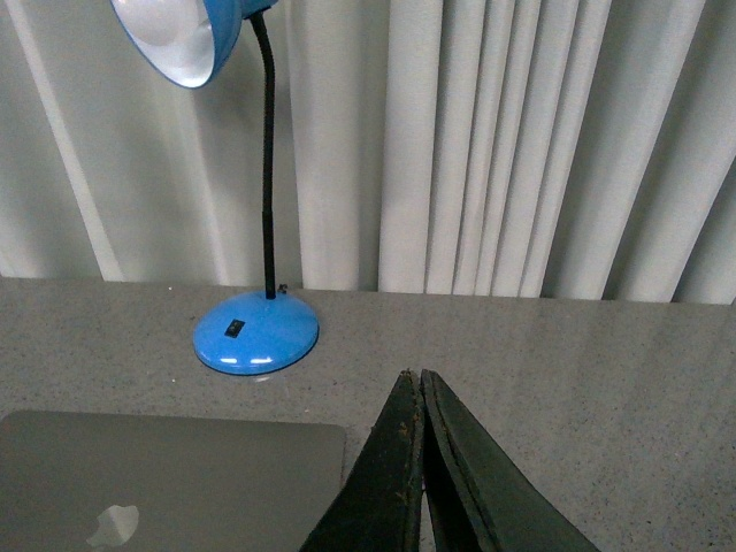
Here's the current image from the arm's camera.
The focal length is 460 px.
Tell me how far into the scene point (33, 336) sits, measured from the camera. Answer in millimetres. Leave out the unit.
525

Estimate how far from the lens point (377, 237) is. Answer in millimetres. Leave out the unit.
624

From where this photo was taken, how far away is point (437, 143)? Answer in millimetres. Leave out the unit.
500

Say the depth of point (478, 154). Answer in millimetres. Leave out the unit.
499

